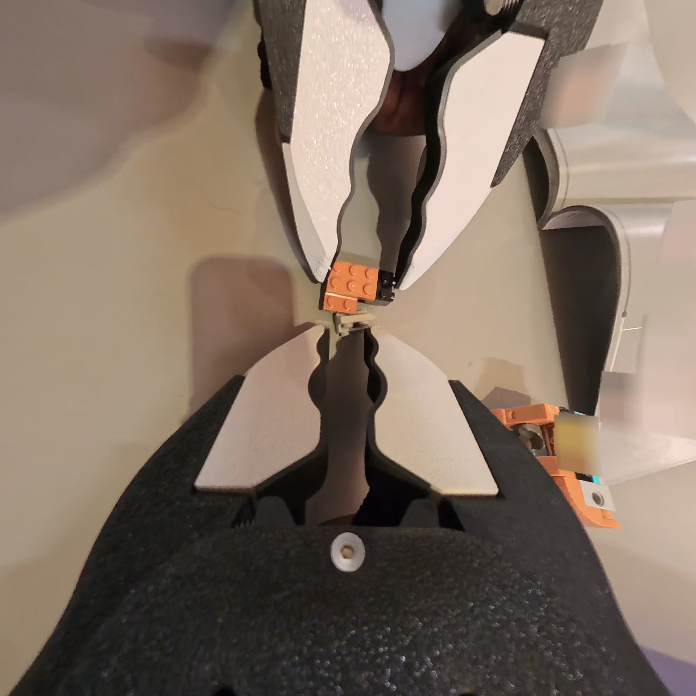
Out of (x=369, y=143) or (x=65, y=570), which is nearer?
(x=65, y=570)

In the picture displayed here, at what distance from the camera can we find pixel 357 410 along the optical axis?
0.152 metres

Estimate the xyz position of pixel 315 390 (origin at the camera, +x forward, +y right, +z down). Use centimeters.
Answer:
(9.9, -1.1, 1.4)

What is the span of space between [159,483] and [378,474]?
0.050 m

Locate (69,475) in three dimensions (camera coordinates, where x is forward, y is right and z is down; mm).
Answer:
(123, -117, 54)

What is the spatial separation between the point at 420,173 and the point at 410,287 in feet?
0.194

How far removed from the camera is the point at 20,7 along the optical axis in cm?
13.4

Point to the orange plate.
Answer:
(350, 286)

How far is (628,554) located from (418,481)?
0.215m

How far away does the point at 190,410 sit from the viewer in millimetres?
135

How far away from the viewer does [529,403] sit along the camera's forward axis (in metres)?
0.173

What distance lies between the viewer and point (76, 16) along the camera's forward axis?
0.138 metres

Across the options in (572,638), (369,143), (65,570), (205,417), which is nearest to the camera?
(572,638)

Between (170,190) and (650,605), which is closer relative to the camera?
(170,190)

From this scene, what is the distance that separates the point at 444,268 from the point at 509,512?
0.449 feet

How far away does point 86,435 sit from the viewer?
12.5 centimetres

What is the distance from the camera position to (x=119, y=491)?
0.126 metres

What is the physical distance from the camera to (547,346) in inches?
7.06
